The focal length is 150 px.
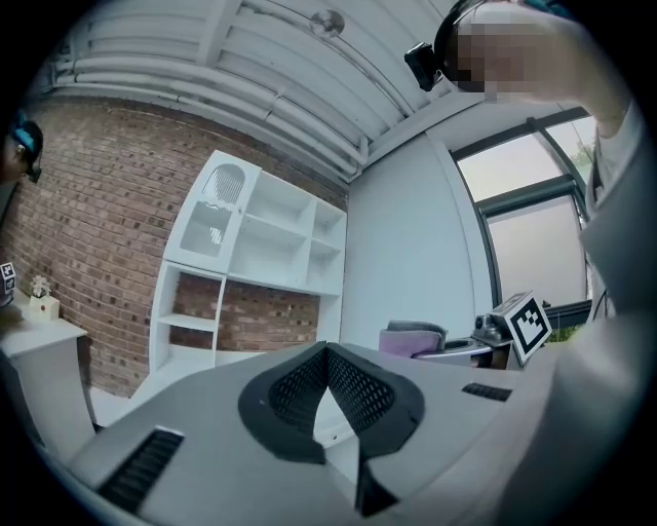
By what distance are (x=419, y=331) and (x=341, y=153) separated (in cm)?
175.9

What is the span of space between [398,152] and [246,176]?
1422 mm

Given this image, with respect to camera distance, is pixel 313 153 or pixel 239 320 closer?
pixel 239 320

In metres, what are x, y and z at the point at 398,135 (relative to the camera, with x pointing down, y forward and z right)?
(-1.229, 1.156, 0.670)

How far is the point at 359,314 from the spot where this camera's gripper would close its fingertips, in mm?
1248

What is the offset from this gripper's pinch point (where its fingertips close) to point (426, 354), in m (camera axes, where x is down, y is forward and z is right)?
(0.063, 0.052, 0.117)

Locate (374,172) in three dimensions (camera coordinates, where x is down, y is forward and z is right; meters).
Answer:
(-0.991, 1.500, 0.492)

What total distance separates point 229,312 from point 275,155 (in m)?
1.420

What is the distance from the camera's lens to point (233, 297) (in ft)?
2.985

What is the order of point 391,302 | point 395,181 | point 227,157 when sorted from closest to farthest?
point 227,157, point 391,302, point 395,181

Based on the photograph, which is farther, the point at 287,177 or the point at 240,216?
the point at 287,177

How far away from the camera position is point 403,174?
3.929ft

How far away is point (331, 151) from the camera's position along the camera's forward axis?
50.63 inches

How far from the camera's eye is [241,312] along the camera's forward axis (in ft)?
3.036

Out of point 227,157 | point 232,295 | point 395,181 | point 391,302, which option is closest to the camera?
point 227,157

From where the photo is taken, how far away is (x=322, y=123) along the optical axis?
48.66 inches

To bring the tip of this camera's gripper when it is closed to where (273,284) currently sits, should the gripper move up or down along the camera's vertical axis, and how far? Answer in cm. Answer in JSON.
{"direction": "down", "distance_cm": 5.5}

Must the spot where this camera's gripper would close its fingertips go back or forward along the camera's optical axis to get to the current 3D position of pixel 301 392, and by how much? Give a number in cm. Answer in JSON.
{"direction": "back", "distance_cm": 3.9}

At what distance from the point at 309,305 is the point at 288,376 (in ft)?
4.035

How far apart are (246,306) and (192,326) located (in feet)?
1.425

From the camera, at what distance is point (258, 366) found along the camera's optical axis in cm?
7.2

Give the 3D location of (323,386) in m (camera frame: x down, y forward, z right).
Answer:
(0.089, 0.095, -0.003)

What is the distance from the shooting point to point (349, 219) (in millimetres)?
1657

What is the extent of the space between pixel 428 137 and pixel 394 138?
0.323 meters

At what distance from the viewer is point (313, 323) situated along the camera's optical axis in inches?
49.09

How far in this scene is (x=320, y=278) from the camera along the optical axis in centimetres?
122.7

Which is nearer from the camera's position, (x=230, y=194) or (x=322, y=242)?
(x=230, y=194)
